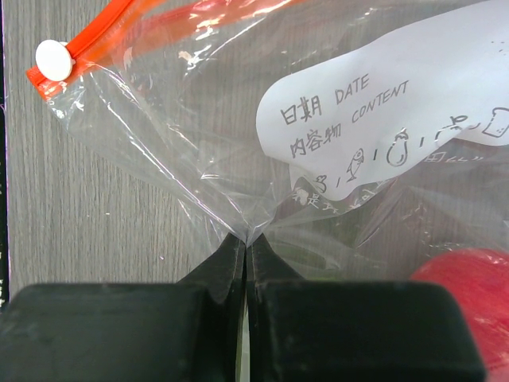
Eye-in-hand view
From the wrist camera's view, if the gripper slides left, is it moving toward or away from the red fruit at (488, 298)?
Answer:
Away from.
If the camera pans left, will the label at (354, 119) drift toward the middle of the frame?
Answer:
No.
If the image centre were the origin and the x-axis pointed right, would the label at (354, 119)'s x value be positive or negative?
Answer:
Positive.
